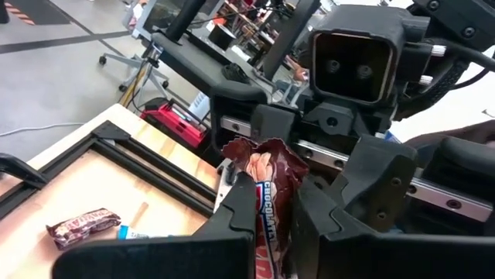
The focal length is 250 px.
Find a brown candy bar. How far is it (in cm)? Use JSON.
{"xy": [73, 229], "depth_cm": 34.8}
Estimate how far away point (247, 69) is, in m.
1.07
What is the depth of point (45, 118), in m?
1.46
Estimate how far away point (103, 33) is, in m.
2.65
